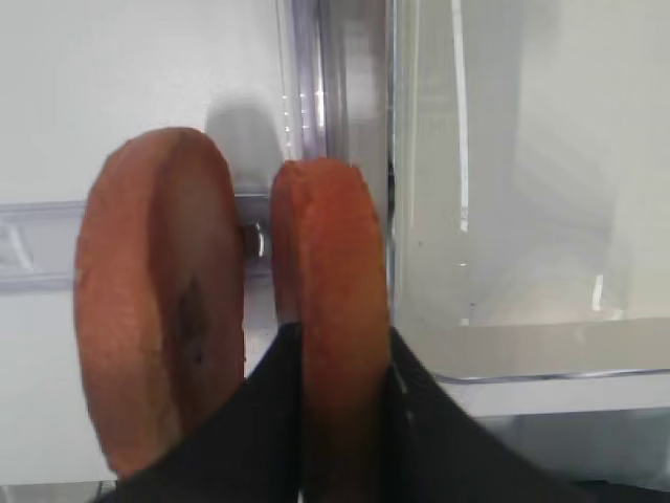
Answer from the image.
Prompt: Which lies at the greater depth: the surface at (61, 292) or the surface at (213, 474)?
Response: the surface at (61, 292)

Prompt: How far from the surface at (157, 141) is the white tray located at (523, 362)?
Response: 6.1 inches

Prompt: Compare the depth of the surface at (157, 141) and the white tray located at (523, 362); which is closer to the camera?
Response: the surface at (157, 141)

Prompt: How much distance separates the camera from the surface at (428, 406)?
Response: 3.2 inches

